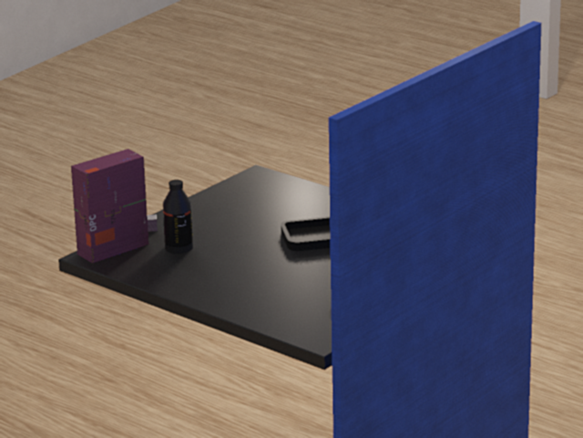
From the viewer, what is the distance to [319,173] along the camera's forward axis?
663.9cm

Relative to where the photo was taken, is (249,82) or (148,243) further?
(249,82)

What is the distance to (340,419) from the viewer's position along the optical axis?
3.816 m

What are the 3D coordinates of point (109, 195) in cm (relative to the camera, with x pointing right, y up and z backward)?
(-37.8, 4.8, -417.1)

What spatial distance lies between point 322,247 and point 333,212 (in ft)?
1.968

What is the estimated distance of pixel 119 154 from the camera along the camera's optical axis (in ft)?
13.802

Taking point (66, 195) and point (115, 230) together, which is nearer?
point (115, 230)

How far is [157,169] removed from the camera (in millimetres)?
6704

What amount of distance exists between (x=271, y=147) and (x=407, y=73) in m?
0.862

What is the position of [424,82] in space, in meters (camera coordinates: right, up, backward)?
(0.250, 0.255, -3.751)

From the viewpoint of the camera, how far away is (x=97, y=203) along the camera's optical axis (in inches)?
163.64

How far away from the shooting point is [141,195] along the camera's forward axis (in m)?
4.224

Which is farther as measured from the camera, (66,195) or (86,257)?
(66,195)

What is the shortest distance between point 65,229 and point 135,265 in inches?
83.65

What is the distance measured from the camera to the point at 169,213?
165.30 inches

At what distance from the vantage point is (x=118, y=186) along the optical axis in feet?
13.710

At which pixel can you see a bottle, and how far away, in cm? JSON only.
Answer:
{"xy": [178, 219], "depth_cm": 420.1}

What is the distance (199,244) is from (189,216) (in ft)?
0.277
